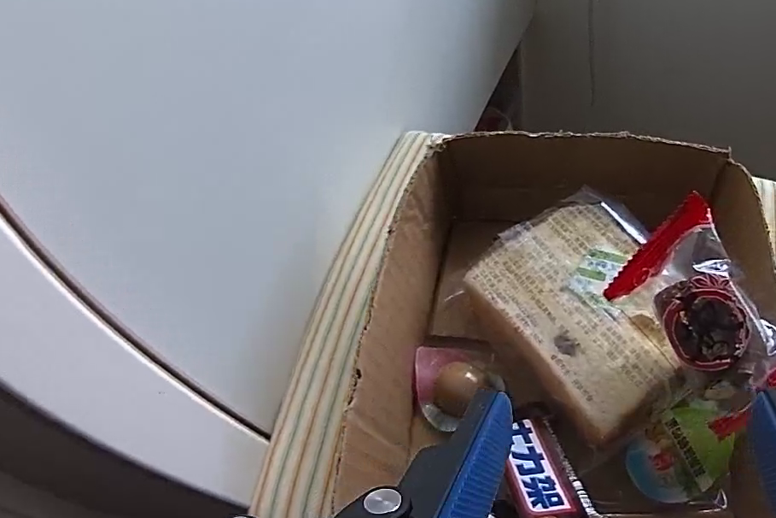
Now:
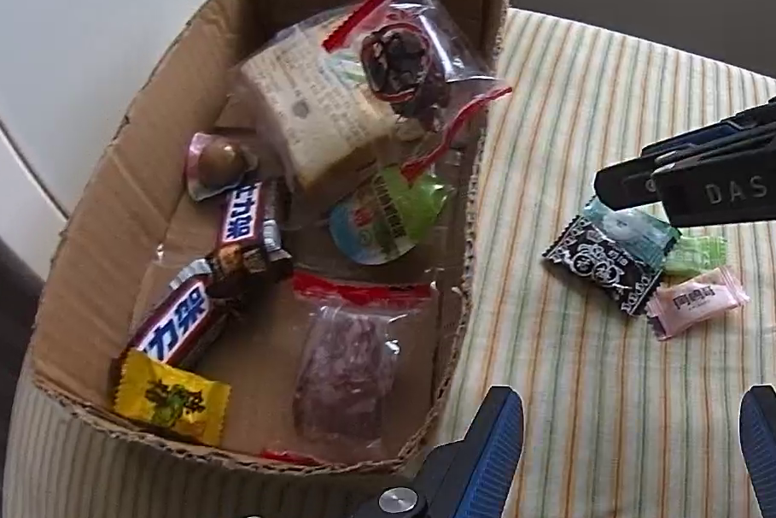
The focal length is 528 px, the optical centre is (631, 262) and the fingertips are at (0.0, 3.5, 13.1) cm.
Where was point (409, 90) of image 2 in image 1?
[725, 360]
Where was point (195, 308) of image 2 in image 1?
out of view
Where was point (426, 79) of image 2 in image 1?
[745, 352]
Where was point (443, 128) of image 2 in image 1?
[752, 388]
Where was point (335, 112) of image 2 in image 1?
[618, 357]
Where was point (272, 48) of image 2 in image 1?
[501, 258]
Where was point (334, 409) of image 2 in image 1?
out of view
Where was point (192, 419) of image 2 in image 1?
out of view
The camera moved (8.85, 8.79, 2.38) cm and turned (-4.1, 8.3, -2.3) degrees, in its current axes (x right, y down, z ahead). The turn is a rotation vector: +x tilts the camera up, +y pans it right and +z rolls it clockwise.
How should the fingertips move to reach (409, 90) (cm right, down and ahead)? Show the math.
Match in image 1: (725, 360)
Lens distortion: too large to triangulate
Depth ~ 17.7 cm
Right of the camera ~ -8.3 cm
Down from the camera ~ -6.4 cm
Offset = (right, down, depth) - fingertips = (-8.3, -6.4, 17.7) - (0.0, 3.5, 13.1) = (-8.3, -9.9, 4.6) cm
Would closing now pinch that exact spot? no
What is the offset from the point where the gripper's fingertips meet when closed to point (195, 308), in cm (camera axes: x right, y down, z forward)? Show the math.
Match in image 1: out of view, so can't triangulate
Depth ~ 15.1 cm
Right of the camera ~ -16.9 cm
Down from the camera ~ 1.7 cm
Offset = (right, down, depth) - fingertips = (-16.9, 1.7, 15.1) - (0.0, 3.5, 13.1) = (-16.9, -1.8, 2.0) cm
Would closing now pinch that exact spot? no
